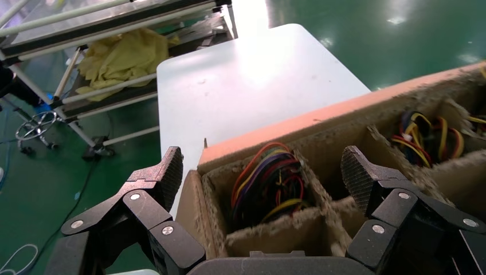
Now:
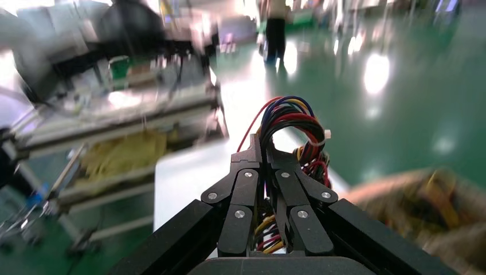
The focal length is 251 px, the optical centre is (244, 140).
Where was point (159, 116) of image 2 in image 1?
[154, 12]
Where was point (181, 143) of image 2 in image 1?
[184, 47]
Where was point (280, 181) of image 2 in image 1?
on the gripper
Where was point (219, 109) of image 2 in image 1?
[225, 6]
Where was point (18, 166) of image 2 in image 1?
[10, 70]
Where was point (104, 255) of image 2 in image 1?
[118, 160]
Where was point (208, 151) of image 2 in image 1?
[214, 54]
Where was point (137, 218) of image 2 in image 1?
[146, 128]
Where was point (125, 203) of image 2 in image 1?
[133, 112]
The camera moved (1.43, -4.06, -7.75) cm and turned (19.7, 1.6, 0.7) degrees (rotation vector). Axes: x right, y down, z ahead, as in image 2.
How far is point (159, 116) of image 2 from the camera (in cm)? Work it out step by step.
Same point in image 1: (154, 12)
Lens distortion: small
Without the rotation = (154, 12) rotated by (-19.7, -1.6, -0.7) degrees = (155, 108)
Parallax in y = 108 - 116 = -8 px, too small to triangulate
Depth by eye ≈ 137.1 cm
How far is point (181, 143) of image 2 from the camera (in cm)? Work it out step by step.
Same point in image 1: (184, 47)
Lens distortion: small
Without the rotation = (184, 47) rotated by (-19.7, -1.6, -0.7) degrees = (180, 138)
Parallax in y = 138 - 143 = -5 px, too small to triangulate
Depth by eye ≈ 180.2 cm
